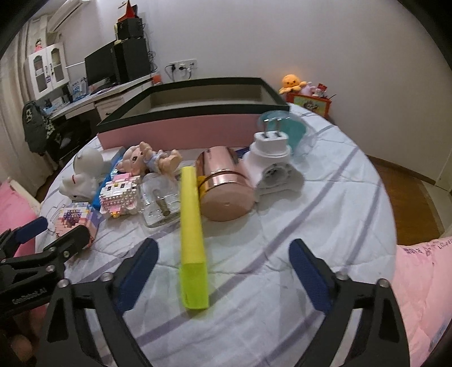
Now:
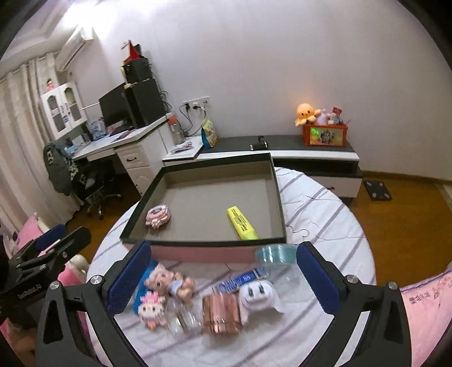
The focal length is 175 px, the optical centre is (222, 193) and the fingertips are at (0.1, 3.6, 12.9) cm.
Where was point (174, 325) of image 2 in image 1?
[148, 207]
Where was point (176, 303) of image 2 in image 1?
[154, 176]
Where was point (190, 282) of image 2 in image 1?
[177, 153]
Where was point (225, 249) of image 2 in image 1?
[221, 118]
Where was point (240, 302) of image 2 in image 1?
[248, 161]
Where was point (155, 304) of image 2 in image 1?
[126, 181]
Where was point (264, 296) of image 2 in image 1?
[283, 139]
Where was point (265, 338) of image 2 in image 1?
[288, 219]
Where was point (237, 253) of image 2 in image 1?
[235, 126]
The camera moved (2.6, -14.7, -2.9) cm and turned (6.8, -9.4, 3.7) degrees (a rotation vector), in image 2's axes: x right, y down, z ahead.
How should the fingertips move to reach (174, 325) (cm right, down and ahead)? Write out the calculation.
Match in image 1: (148, 207)
Lens distortion: too large to triangulate
Depth by eye ≈ 18.8 cm
Right of the camera ≈ -6.8 cm
Down from the camera ≈ 18.8 cm
From the fingertips = (right, down, depth) - fingertips = (-6.8, 18.8, 18.8) - (0.1, 3.6, 12.9) = (-6.9, 15.2, 5.9) cm
Would closing now pinch that exact spot? no
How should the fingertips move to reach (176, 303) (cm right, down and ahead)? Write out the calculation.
Match in image 1: (154, 176)
Lens distortion: too large to triangulate
Depth by eye ≈ 20.6 cm
Right of the camera ≈ -6.6 cm
Down from the camera ≈ 15.5 cm
From the fingertips = (right, down, depth) - fingertips = (-6.6, 15.5, 20.6) - (0.1, 3.6, 12.9) = (-6.7, 11.9, 7.7) cm
Would closing now pinch that exact spot? no
